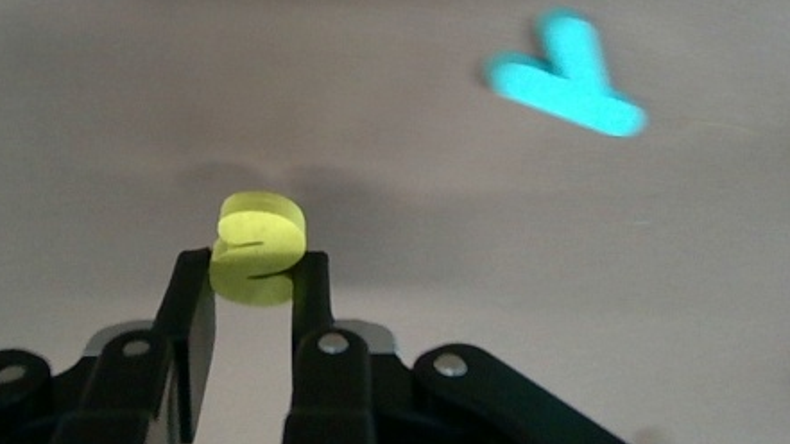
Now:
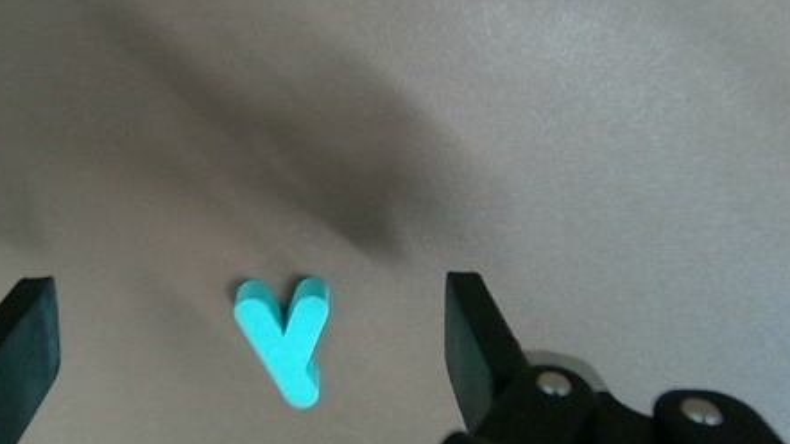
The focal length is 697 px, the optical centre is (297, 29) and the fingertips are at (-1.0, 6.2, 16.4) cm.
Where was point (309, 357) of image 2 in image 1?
[605, 83]
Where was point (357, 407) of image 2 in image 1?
[690, 100]
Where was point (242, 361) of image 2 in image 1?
[539, 129]
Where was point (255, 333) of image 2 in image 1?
[533, 96]
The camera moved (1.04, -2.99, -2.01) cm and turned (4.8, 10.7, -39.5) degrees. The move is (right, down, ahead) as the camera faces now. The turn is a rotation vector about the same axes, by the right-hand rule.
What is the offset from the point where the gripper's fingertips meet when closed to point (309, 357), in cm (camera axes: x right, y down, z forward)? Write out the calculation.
Same point in image 1: (605, 83)
Lens distortion: small
Corrected for the turn = (605, 83) rotated by (-4.8, -10.7, 39.5) degrees = (356, 270)
Parallax in y = 270 − 357 = -87 px
Pixels from centre = 270 − 29 = 241 px
Depth = (focal length × move down − pixels from centre × move ahead) ÷ parallax = (697 × (-2.99) − 241 × (-2.01)) ÷ (-87) = (-2084.03 − (-484.41)) ÷ (-87) = -1599.62 ÷ (-87) = 18.4 cm
Right of the camera = (x − centre x) × depth ÷ focal length = (309 − 297) × 18.4 ÷ 697 = 0.3 cm
Down from the camera = (y − centre y) × depth ÷ focal length = (357 − 29) × 18.4 ÷ 697 = 8.7 cm
Offset = (right, down, depth) − fingertips = (0.3, 8.7, 18.4) − (-1.0, 6.2, 16.4) = (1.3, 2.5, 2.0) cm
Between the fingers? no
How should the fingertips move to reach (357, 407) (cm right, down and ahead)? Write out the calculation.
Same point in image 1: (690, 100)
Lens distortion: small
Corrected for the turn = (690, 100) rotated by (-4.8, -10.7, 39.5) degrees = (406, 331)
Parallax in y = 331 − 407 = -76 px
Pixels from centre = 331 − 29 = 302 px
Depth = (focal length × move down − pixels from centre × move ahead) ÷ parallax = (697 × (-2.99) − 302 × (-2.01)) ÷ (-76) = (-2084.03 − (-607.02)) ÷ (-76) = -1477.01 ÷ (-76) = 19.4 cm
Right of the camera = (x − centre x) × depth ÷ focal length = (357 − 297) × 19.4 ÷ 697 = 1.7 cm
Down from the camera = (y − centre y) × depth ÷ focal length = (407 − 29) × 19.4 ÷ 697 = 10.5 cm
Offset = (right, down, depth) − fingertips = (1.7, 10.5, 19.4) − (-1.0, 6.2, 16.4) = (2.7, 4.3, 3.0) cm
Between the fingers? no
